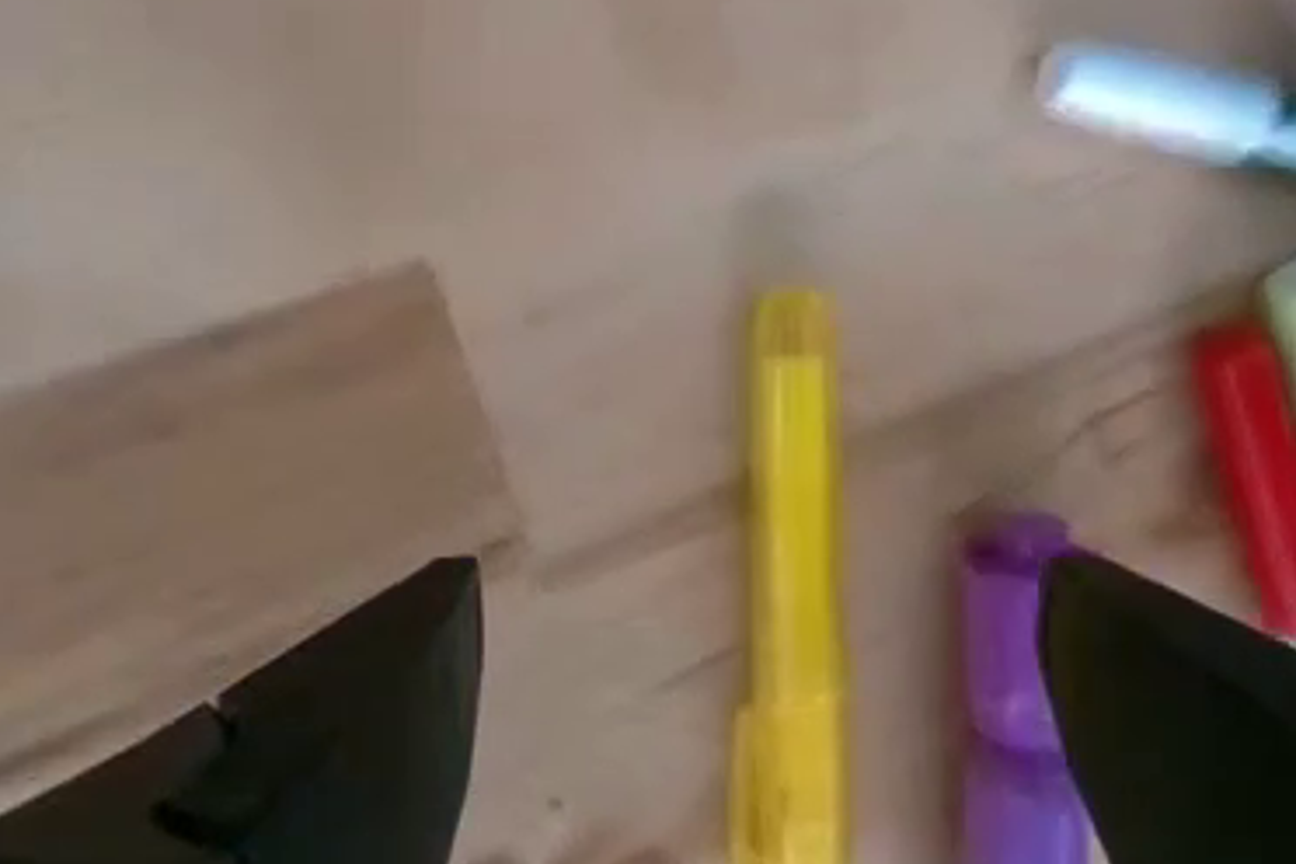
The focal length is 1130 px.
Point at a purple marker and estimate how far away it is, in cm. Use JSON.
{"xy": [1019, 771], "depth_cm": 15.1}
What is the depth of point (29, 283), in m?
0.120
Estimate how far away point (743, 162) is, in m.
0.139
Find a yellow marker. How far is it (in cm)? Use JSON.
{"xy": [792, 614], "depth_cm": 14.5}
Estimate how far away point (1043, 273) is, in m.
0.152
